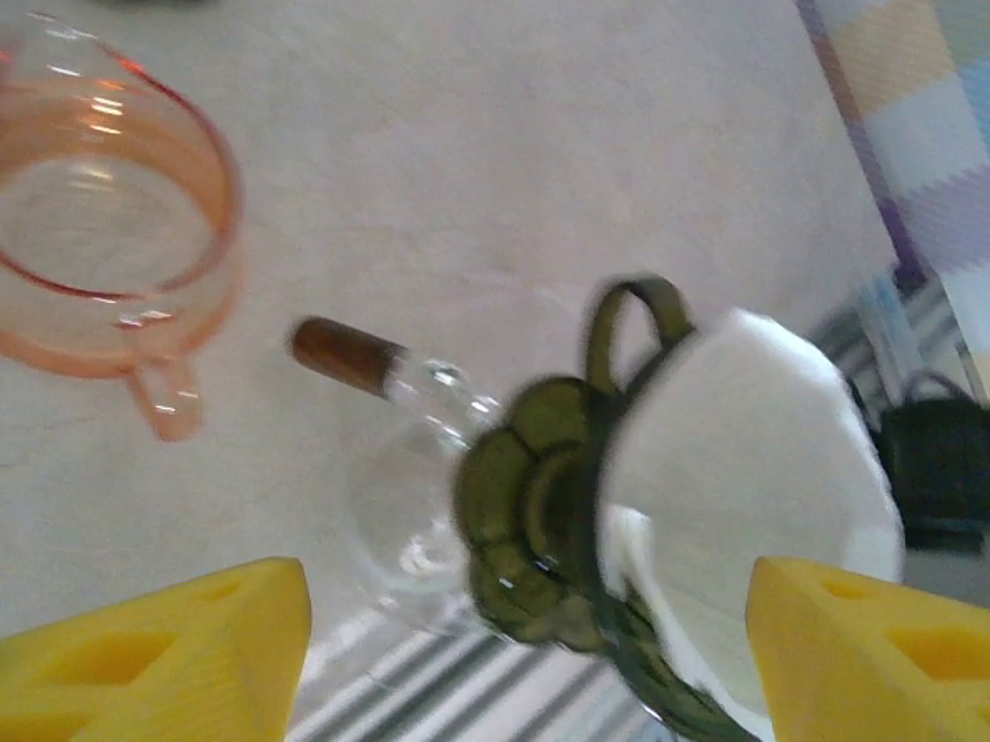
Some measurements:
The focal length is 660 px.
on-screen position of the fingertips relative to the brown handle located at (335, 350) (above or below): Below.
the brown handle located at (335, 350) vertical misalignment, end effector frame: Down by 0.037 meters.
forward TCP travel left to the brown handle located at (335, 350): 0.152 meters.
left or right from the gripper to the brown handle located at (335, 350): Left.
